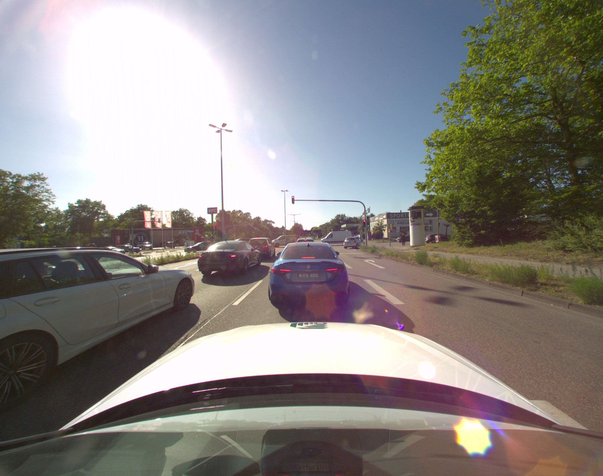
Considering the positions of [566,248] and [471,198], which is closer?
[566,248]

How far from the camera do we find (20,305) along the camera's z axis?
2.19 meters

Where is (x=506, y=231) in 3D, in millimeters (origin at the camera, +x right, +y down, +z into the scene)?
(12407, -314, 13926)

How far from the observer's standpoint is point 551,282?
5985 millimetres

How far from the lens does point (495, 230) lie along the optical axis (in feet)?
45.4

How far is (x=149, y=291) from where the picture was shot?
3.86 meters

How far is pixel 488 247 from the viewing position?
1357 cm

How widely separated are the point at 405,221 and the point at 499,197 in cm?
4388

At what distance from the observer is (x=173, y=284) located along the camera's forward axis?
4.57m

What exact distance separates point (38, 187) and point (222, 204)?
621 inches

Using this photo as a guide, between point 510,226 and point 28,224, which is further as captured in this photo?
point 28,224

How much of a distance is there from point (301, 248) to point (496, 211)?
13.3 meters

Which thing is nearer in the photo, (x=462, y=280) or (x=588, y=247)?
(x=462, y=280)

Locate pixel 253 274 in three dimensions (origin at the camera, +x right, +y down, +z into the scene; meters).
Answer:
(-2.18, 1.56, 9.41)

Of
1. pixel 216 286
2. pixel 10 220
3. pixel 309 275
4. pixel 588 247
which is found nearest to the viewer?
pixel 309 275

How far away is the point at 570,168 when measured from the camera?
11717 mm

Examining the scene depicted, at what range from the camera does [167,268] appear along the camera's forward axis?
15.0 ft

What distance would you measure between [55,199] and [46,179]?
1992 mm

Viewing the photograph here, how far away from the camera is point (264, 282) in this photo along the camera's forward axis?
7.76 meters

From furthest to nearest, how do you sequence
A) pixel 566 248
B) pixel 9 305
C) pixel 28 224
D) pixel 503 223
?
1. pixel 28 224
2. pixel 503 223
3. pixel 566 248
4. pixel 9 305

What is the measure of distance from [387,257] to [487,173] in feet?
24.4

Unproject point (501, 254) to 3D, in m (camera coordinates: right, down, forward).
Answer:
(9.99, 0.90, 11.51)

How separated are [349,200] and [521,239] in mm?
14740
